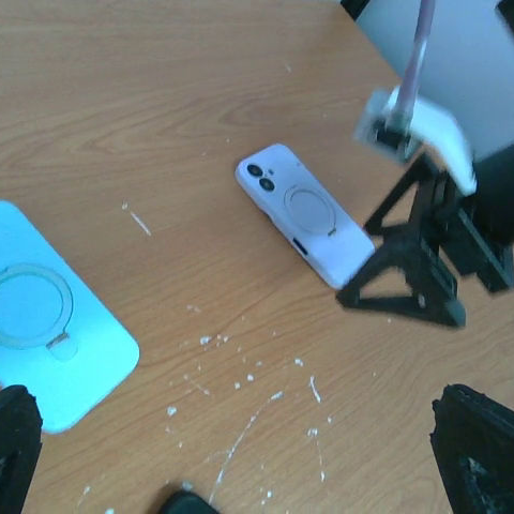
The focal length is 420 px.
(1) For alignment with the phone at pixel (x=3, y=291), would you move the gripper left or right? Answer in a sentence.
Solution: Relative to the end effector, the phone at pixel (x=3, y=291) falls on the left.
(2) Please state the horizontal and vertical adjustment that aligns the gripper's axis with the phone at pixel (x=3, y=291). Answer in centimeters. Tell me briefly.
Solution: Move the gripper 14.5 cm left and 5.7 cm down.
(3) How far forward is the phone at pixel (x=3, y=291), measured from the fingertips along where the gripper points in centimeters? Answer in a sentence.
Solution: The approach-axis offset between the TCP and the phone at pixel (x=3, y=291) is 15.4 cm.
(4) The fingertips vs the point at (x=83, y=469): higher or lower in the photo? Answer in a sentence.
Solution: In the photo, the fingertips appear higher than the point at (x=83, y=469).
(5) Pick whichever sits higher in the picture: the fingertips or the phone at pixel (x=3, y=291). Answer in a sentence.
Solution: The phone at pixel (x=3, y=291) is higher in the picture.
